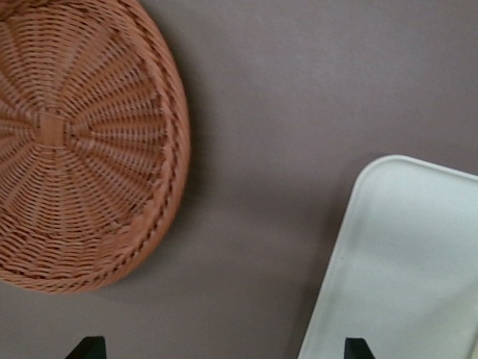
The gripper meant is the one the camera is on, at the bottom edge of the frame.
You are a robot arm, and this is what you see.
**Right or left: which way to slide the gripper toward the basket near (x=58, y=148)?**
left

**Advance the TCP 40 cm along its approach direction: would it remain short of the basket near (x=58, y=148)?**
nope

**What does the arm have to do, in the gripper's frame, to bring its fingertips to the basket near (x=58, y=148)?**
left by 17.5 cm, up by 7.7 cm, forward by 23.2 cm

